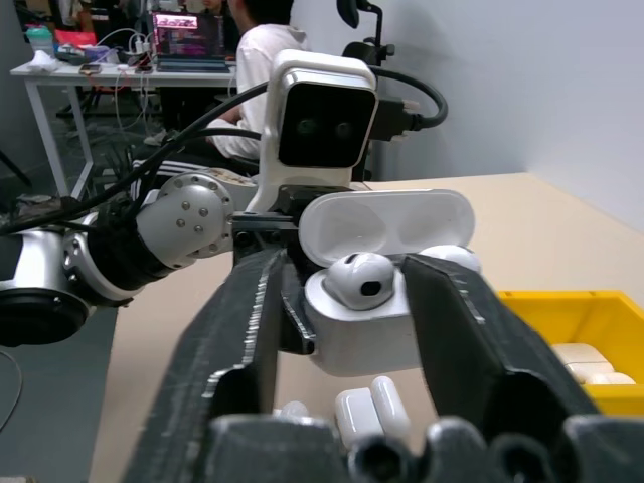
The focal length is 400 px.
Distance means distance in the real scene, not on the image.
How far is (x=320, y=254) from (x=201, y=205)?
0.476 ft

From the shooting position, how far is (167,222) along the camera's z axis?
25.2 cm

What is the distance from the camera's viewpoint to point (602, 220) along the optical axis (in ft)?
2.251

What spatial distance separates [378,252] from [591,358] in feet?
1.148

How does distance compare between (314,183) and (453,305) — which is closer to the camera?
(453,305)

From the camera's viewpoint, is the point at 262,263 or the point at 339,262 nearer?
the point at 262,263

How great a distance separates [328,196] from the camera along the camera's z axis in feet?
0.400

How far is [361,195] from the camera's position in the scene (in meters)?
0.123

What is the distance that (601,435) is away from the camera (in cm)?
4.8

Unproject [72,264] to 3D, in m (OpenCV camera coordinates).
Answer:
(-0.161, 0.015, 0.258)

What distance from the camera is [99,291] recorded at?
0.269m

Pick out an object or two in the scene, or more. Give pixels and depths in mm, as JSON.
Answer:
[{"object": "earbud", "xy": [358, 278], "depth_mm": 111}]

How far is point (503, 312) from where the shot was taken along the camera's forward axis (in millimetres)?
68

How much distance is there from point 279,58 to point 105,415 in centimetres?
27.8

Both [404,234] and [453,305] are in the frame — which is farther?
[404,234]

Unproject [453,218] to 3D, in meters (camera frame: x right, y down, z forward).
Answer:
(0.045, -0.007, 0.132)

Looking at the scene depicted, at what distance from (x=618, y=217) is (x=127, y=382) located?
772 millimetres

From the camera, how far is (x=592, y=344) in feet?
1.275
